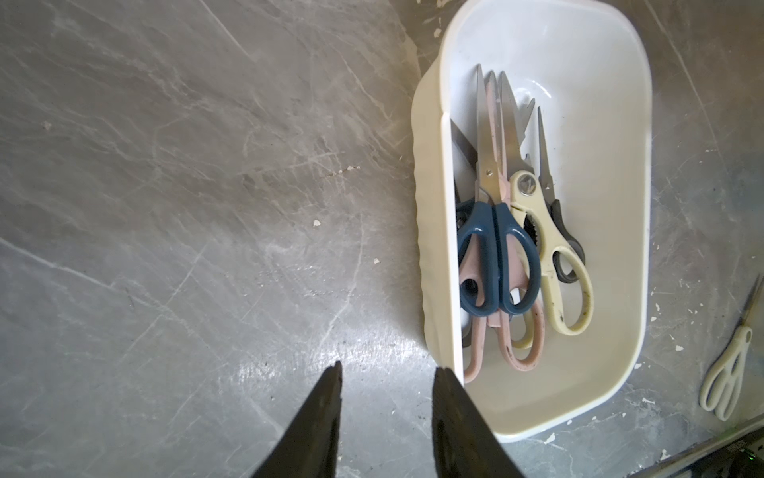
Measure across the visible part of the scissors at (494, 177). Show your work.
Real size ~ 16.0 cm
Edge pixels: (489, 74), (502, 310)
Size in pixels = sqrt((502 - 489)**2 + (310 - 74)**2) = 236 px
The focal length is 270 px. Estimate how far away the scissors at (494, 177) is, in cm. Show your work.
Depth = focal length * real size / size in pixels = 270 * 16.0 / 236 = 18.3 cm
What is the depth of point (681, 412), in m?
0.338
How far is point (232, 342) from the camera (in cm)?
16.9
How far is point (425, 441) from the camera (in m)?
0.220
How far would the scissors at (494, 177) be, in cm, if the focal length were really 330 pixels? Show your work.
Depth = focal length * real size / size in pixels = 330 * 16.0 / 236 = 22.4 cm
